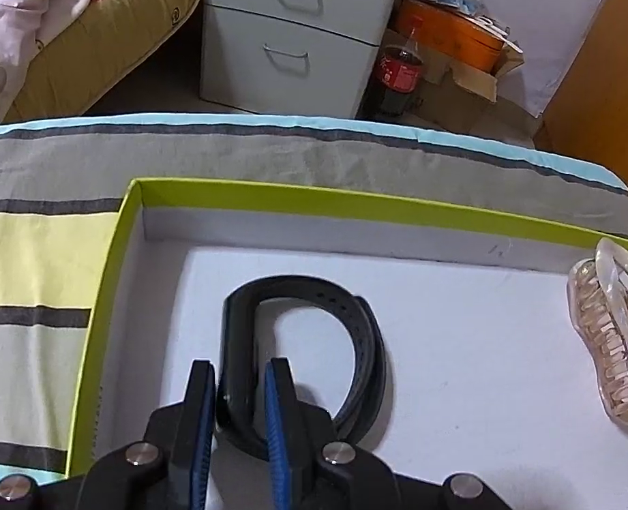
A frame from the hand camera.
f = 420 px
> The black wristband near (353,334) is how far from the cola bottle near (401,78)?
Straight line: 910mm.
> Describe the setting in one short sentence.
It is an indoor room with a shallow white-bottomed box resting on a striped cloth.
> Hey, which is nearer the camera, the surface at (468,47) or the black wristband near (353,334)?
Should be the black wristband near (353,334).
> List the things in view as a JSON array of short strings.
["black wristband", "claw hair clip", "shallow box with green rim", "striped cloth", "gripper fingers", "drawer cabinet", "bottle with red label", "cardboard box", "orange container"]
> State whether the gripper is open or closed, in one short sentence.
The gripper is partly open, with a gap between its two fingers.
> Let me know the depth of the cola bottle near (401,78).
916mm or so.
